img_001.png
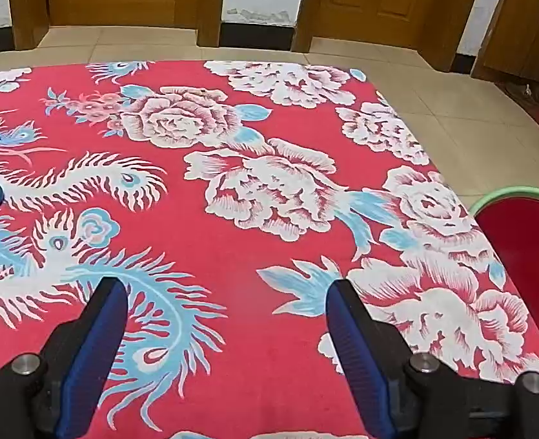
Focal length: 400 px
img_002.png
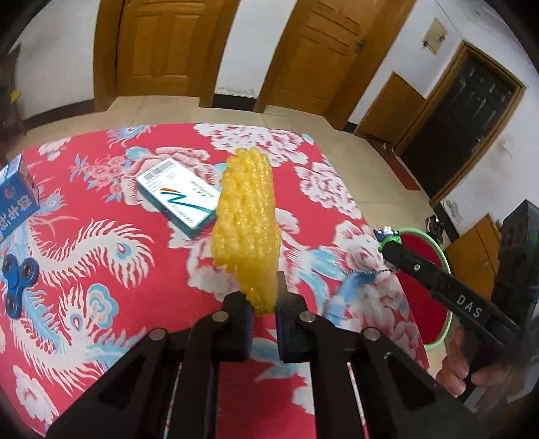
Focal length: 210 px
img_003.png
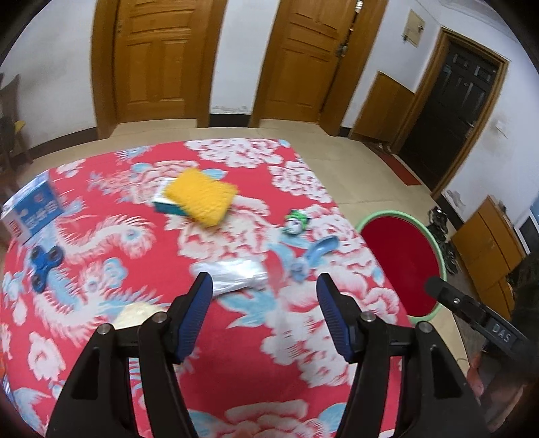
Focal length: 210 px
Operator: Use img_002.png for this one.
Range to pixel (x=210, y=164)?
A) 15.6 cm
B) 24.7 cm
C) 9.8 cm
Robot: B) 24.7 cm
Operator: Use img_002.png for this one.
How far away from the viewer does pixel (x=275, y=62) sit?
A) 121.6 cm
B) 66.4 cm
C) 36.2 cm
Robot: A) 121.6 cm
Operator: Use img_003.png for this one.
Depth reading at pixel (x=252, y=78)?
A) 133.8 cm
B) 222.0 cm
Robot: A) 133.8 cm
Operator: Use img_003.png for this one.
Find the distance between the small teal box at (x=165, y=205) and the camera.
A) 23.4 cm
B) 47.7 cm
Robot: A) 23.4 cm
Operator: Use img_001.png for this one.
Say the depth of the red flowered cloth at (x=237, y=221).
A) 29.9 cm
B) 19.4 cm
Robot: A) 29.9 cm
